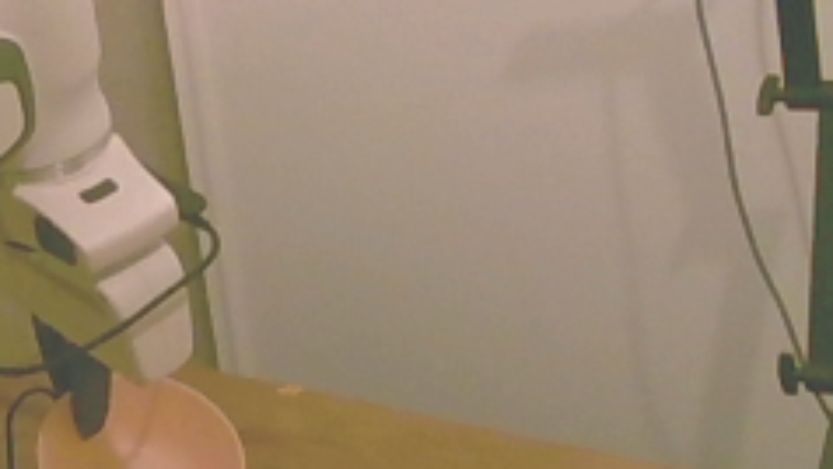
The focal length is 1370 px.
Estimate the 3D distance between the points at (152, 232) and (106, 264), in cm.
3.1
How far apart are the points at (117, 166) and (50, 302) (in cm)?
10.3
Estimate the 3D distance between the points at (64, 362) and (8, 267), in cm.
6.8
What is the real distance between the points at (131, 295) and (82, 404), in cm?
15.0
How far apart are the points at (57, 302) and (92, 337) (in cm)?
3.3
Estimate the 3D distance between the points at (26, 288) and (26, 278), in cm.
0.9
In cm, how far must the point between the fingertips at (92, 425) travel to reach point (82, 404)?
3.4
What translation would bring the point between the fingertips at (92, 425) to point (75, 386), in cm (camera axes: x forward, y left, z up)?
-3.2, 0.6, 2.9
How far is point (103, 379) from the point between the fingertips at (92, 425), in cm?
4.5
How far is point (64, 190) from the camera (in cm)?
72.7
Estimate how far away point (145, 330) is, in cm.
73.0
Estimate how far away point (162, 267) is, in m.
0.733
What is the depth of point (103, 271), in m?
0.720
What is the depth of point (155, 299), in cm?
73.1
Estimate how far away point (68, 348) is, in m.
0.822
